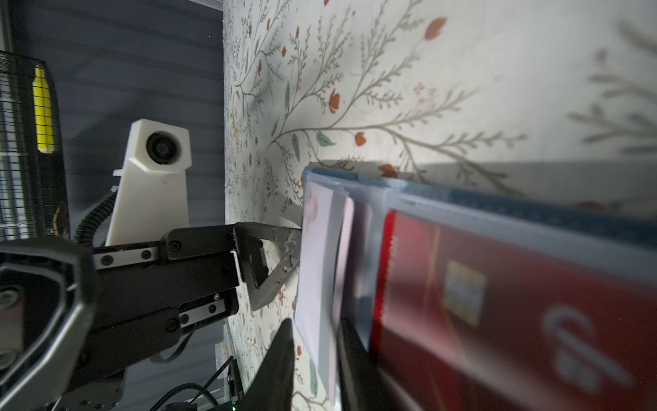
Input: Depth ordering question: pixel (x=385, y=282) in front of pixel (x=273, y=108) relative to the camera? Write 1 for yes and 0 for no.
Output: 1
Input: Depth ordering question: pixel (x=367, y=127) in front of pixel (x=242, y=270) relative to the camera? Write 1 for yes and 0 for no.
Output: 1
Input: Depth ordering question: pixel (x=409, y=141) in front of pixel (x=328, y=74) relative to the camera? Write 1 for yes and 0 for no.
Output: 1
Input: Let me know the depth of pixel (x=151, y=358).
Output: 0.136 m
Input: What's the length of the vector from pixel (x=328, y=74) to pixel (x=409, y=141)?
Output: 0.071 m
